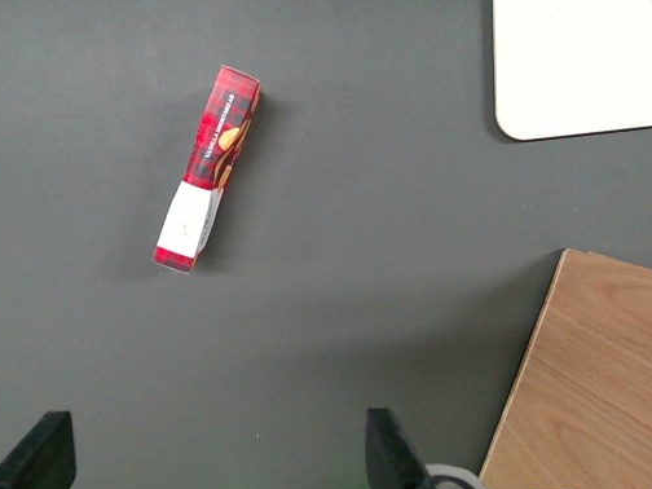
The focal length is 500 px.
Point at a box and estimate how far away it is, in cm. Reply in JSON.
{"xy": [208, 168], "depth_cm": 49.7}
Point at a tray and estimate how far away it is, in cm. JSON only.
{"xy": [573, 39], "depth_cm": 56.6}
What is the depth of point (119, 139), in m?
0.59
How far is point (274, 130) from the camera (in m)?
0.59
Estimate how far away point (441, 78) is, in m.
0.58
